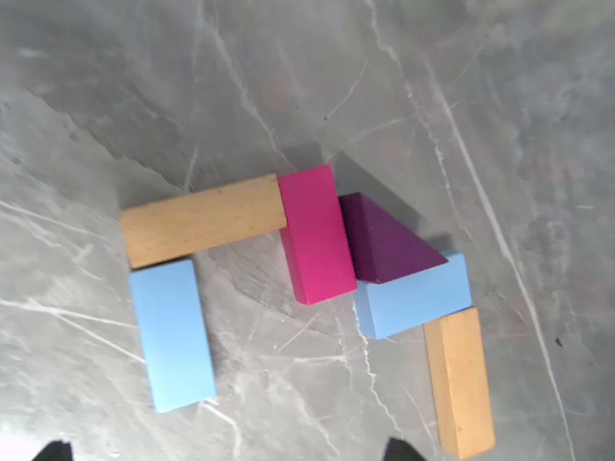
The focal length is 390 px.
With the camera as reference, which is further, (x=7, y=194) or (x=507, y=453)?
(x=507, y=453)

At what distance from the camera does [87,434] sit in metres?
0.161

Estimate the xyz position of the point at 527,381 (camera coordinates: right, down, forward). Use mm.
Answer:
(131, 87, 265)

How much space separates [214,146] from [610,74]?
0.881ft

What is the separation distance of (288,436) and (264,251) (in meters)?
0.091

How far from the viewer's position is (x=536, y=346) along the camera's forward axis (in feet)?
0.879

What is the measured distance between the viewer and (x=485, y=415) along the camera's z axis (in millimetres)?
234

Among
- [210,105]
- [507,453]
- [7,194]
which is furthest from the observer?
[507,453]

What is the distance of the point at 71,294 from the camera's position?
160 millimetres

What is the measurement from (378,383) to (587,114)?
21.2cm

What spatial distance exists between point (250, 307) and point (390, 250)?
0.238 ft

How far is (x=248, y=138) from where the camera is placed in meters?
0.195

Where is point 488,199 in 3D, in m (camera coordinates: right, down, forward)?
(0.104, -0.017, 0.255)

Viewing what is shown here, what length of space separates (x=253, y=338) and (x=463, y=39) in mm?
202

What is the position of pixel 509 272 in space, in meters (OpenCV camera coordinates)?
(0.118, 0.024, 0.260)

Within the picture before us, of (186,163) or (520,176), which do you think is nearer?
(186,163)

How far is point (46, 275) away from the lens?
156mm

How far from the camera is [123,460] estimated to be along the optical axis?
0.550 ft

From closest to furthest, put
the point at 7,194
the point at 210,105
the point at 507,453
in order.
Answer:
1. the point at 7,194
2. the point at 210,105
3. the point at 507,453

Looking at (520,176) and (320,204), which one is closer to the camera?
(320,204)

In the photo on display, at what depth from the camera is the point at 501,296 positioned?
25.8 cm

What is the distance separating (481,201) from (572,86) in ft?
0.324

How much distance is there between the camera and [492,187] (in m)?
0.256
